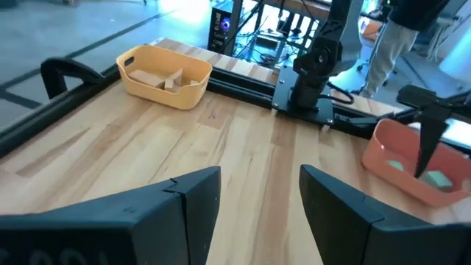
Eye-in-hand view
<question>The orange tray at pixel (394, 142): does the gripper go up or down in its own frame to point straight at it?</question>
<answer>down</answer>
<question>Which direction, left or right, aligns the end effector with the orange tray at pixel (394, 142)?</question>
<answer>right</answer>
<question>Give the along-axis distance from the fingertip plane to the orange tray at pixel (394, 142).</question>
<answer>about 12.2 inches</answer>
